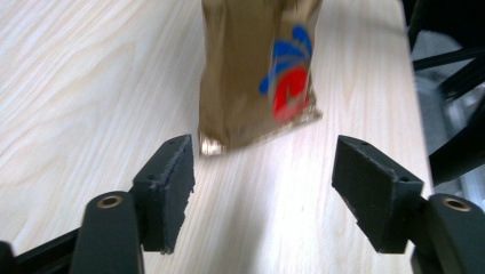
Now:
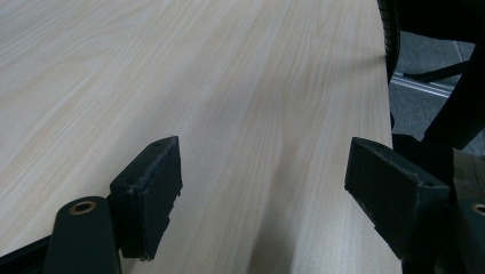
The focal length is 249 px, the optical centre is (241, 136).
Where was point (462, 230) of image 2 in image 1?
on the gripper
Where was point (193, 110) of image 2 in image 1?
out of view
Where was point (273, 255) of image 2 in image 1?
out of view
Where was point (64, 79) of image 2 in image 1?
out of view
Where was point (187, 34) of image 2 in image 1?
[176, 118]
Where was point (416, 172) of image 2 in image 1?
on the gripper
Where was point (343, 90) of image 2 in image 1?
hidden
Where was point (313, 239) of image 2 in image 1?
out of view
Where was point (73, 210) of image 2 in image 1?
on the gripper
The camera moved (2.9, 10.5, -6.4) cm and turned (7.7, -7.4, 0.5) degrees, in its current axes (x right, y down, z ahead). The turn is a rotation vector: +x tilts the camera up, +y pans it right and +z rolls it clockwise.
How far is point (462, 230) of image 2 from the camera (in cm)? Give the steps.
In image 1: it moves with the camera, so can't triangulate
Depth ≈ 5.8 cm
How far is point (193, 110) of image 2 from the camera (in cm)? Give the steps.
In image 1: out of view, so can't triangulate
Depth ≈ 17.5 cm
